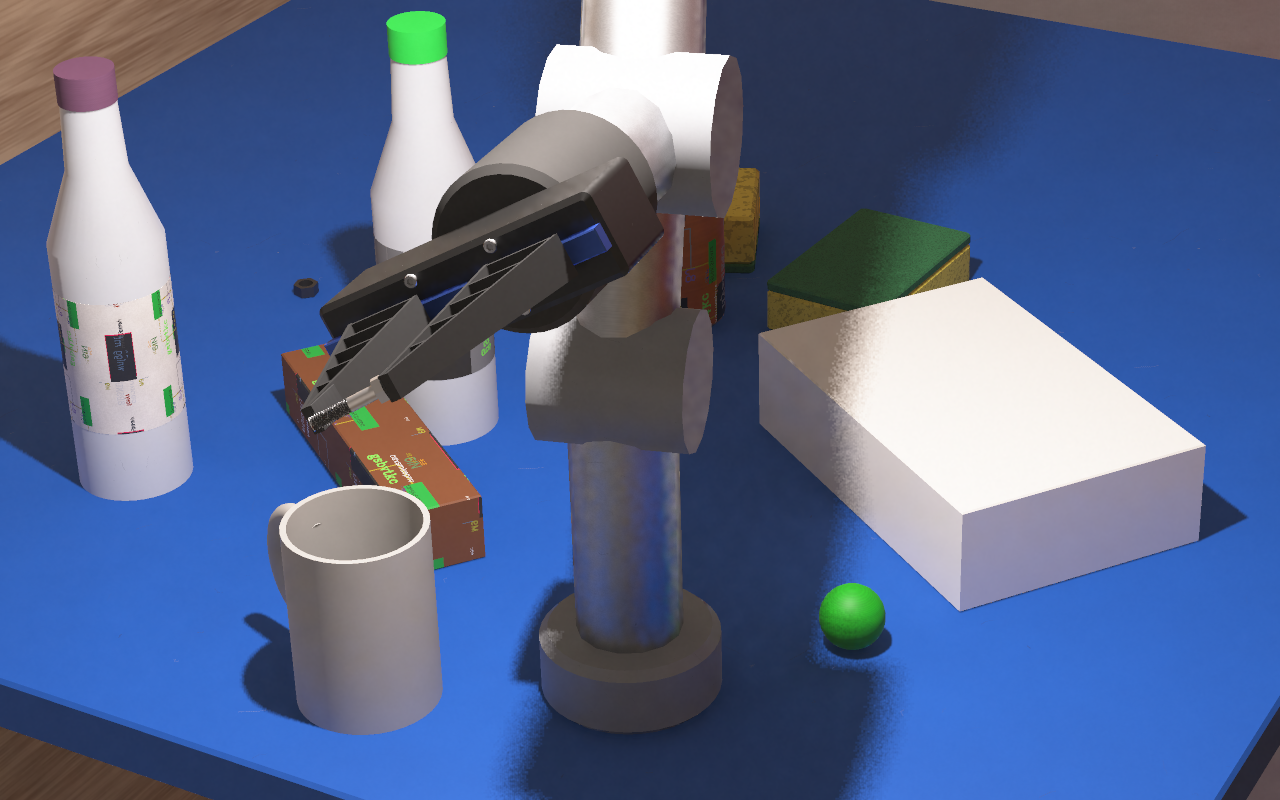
Depth estimate for the nut near (306,288), please. Answer in m.
About 1.71 metres from the camera.

Depth estimate for the sponge near (867,267), please. Answer in m.
About 1.65 metres from the camera.

Depth estimate for the box near (979,441), please. Answer in m.
About 1.43 metres from the camera.

Depth estimate for the ball near (852,616), please. Answer in m.
About 1.35 metres from the camera.

Depth estimate for pixel (1036,284), please. Answer in m.
About 1.70 metres from the camera.

Depth estimate for pixel (713,147), please. Answer in m.
About 1.11 metres from the camera.

Pixel (617,233) is how far from the camera (m)?
Estimated at 0.96 metres.

